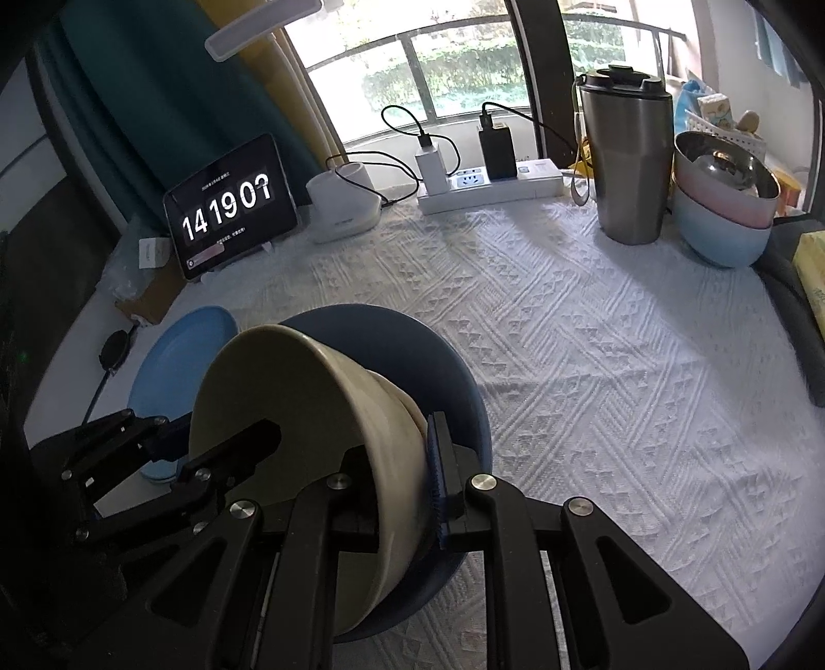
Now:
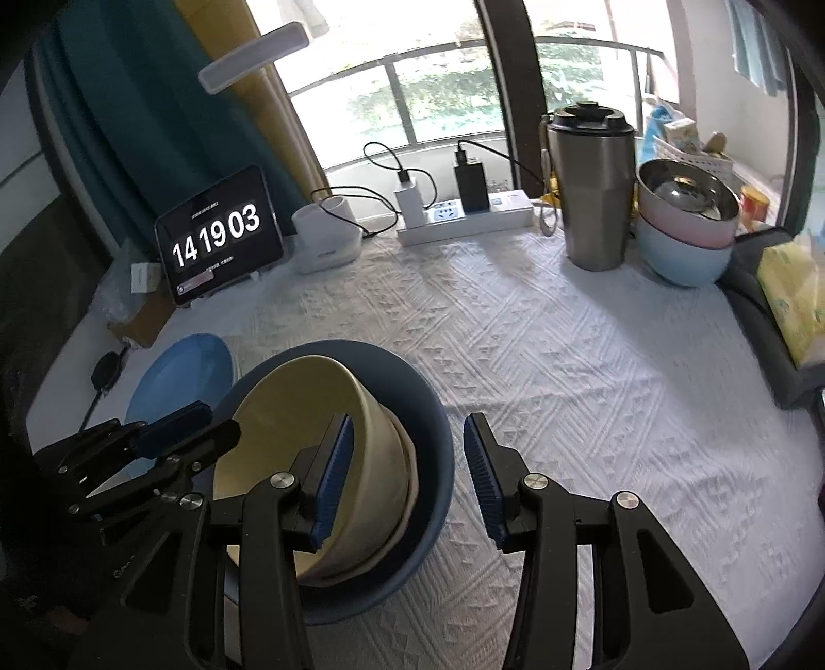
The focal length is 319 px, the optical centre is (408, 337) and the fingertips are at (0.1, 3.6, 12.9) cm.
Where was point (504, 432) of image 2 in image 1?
[537, 416]
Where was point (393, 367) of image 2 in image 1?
[414, 341]
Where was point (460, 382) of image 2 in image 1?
[489, 358]
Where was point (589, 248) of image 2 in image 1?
[624, 219]
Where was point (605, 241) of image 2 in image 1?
[641, 213]
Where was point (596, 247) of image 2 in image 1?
[632, 218]
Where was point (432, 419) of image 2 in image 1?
[465, 398]
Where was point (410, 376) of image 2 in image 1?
[438, 350]
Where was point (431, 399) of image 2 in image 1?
[462, 376]
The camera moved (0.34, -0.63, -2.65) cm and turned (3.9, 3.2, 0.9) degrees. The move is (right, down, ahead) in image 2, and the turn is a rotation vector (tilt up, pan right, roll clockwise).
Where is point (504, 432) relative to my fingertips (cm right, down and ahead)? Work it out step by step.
In image 1: (537, 416)
Lens distortion: too large to triangulate
Depth by eye ≈ 20.9 cm
Right of the camera ≈ 6.7 cm
Down from the camera ≈ 6.7 cm
From the fingertips = (right, down, depth) - fingertips = (6.7, 6.7, 20.9) - (0.1, 3.6, 12.9) = (6.6, 3.1, 8.0) cm
Is that point where the fingertips would close? no
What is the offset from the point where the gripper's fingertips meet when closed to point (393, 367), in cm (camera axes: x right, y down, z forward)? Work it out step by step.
In image 1: (414, 341)
Lens distortion: small
Without the rotation = (414, 341) rotated by (-3.9, -3.2, -0.9) degrees = (396, 363)
Shift in y = 363 - 367 = -4 px, too small to triangulate
Depth by eye ≈ 17.3 cm
Right of the camera = (x - centre x) × depth / focal length = (393 - 408) × 17.3 / 319 = -0.8 cm
Down from the camera = (y - centre y) × depth / focal length = (367 - 337) × 17.3 / 319 = 1.6 cm
From the fingertips = (right, down, depth) - fingertips = (-0.8, 1.6, 17.3) - (0.1, 3.6, 12.9) = (-0.9, -2.0, 4.4) cm
Is that point where the fingertips would close? no
